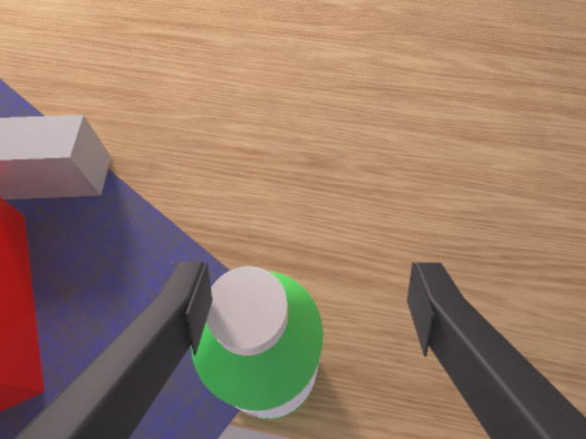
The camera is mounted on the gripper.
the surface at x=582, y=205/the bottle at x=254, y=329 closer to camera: bottle at x=254, y=329
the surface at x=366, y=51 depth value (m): 0.432
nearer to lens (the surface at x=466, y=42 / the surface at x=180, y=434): surface at x=180, y=434
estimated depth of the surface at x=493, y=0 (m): 0.472
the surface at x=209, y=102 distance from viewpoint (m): 0.399
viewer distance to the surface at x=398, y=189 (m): 0.348
